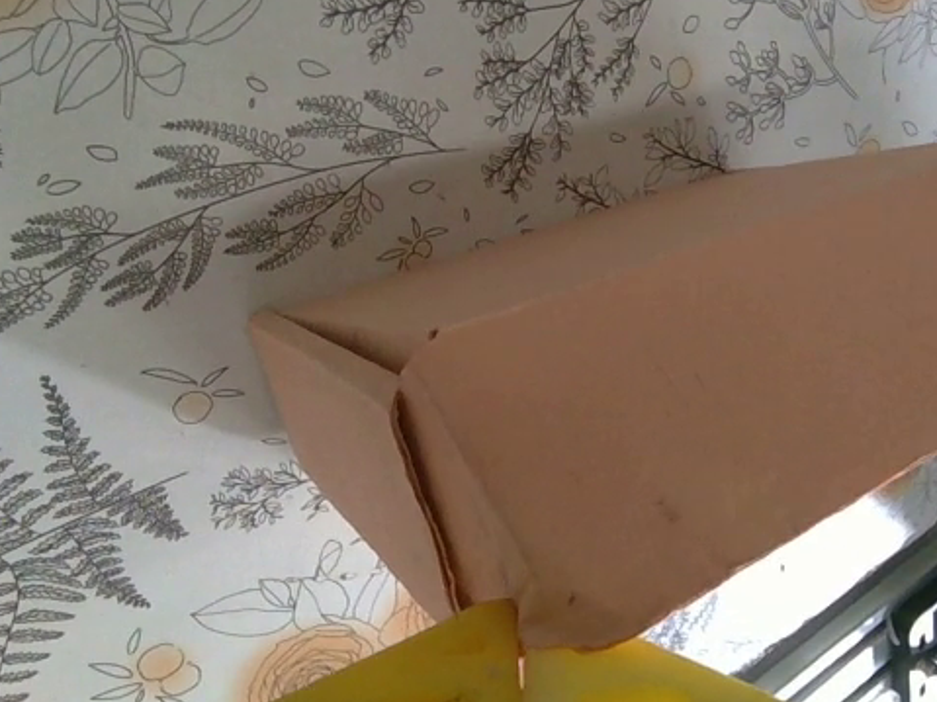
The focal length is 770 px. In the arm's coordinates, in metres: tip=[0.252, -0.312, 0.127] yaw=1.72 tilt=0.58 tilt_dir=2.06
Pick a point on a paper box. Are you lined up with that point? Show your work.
Paper box: pixel (756, 364)
Where the gripper would land: (423, 543)
Error right in the image ~ 0.047 m
Error up in the image ~ 0.026 m
Image right, in the arm's axes = (cos(yaw), sin(yaw)) = (cos(1.72), sin(1.72)) = (-0.149, 0.989)
Image up, in the arm's axes = (-sin(yaw), cos(yaw)) = (-0.989, -0.149)
Move = error right * image right + error up * image up = 0.047 * (-0.149, 0.989) + 0.026 * (-0.989, -0.149) = (-0.033, 0.043) m
New position = tip + move = (0.252, -0.312) + (-0.033, 0.043) = (0.219, -0.269) m
Length of the move = sqrt((-0.033)**2 + 0.043**2) = 0.054 m
Lined up (within 0.02 m)? 0.054 >= 0.02, so no
